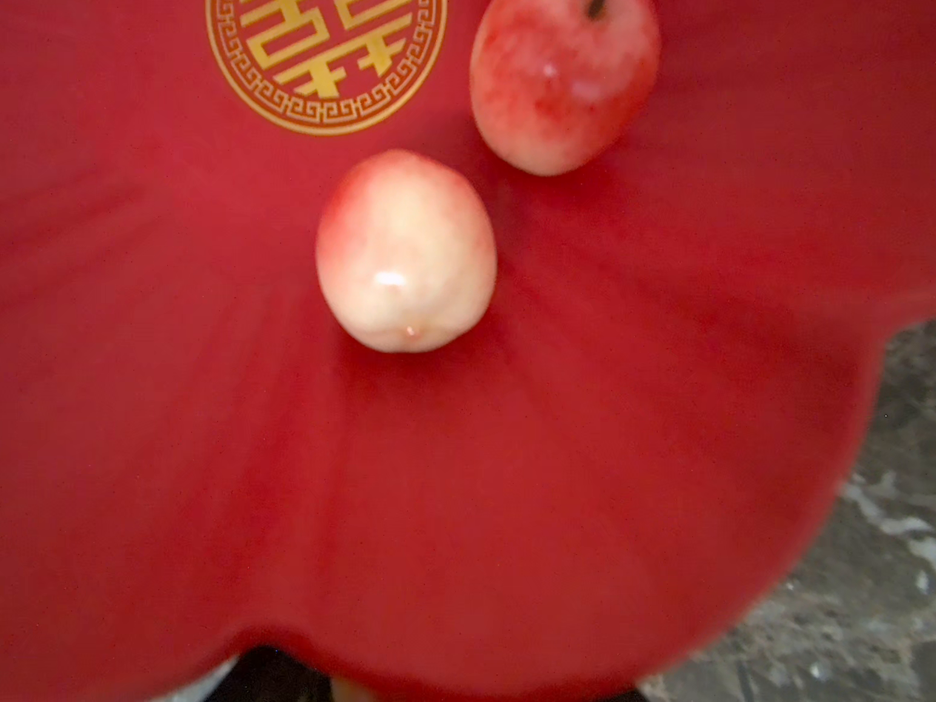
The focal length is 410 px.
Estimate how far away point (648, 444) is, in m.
0.064
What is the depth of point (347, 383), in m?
0.086
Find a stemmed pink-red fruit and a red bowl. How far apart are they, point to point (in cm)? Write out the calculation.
Stemmed pink-red fruit: pixel (565, 61), depth ≈ 7.0 cm
Red bowl: pixel (148, 481), depth ≈ 7.2 cm
Offset across the image ≈ 10.0 cm
Depth offset = 7.2 - 7.0 = 0.2 cm
Total distance = sqrt(offset across the image^2 + depth offset^2) = sqrt(10.0^2 + 0.2^2) = 10.0 cm
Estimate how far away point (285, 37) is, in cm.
10.1
